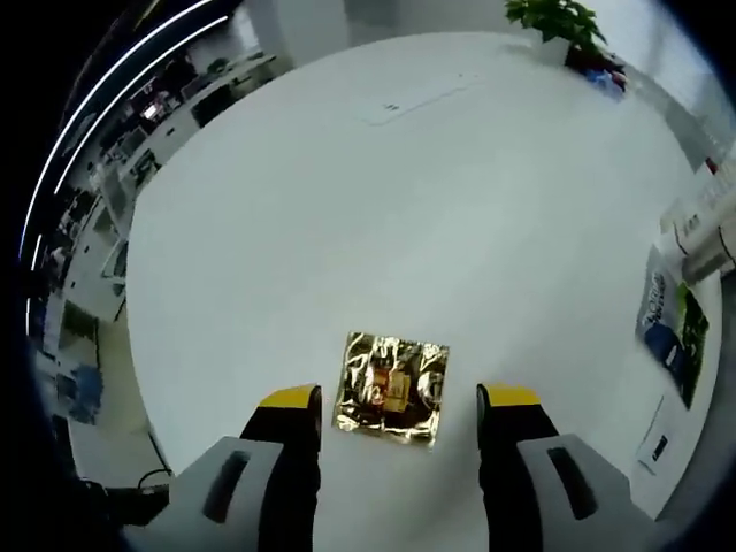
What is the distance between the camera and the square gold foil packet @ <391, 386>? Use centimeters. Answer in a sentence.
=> Along the camera's viewing axis, the square gold foil packet @ <391, 386> is 13.6 centimeters out.
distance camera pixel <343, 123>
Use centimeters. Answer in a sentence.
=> From the lens, pixel <343, 123> is about 26.0 centimeters away.
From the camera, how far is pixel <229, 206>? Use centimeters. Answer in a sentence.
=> The depth of pixel <229, 206> is 22.5 centimeters.
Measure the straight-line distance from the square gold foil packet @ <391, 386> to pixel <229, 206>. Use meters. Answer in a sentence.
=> The estimated distance from pixel <229, 206> to the square gold foil packet @ <391, 386> is 0.257 meters.
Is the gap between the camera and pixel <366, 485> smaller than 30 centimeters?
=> yes
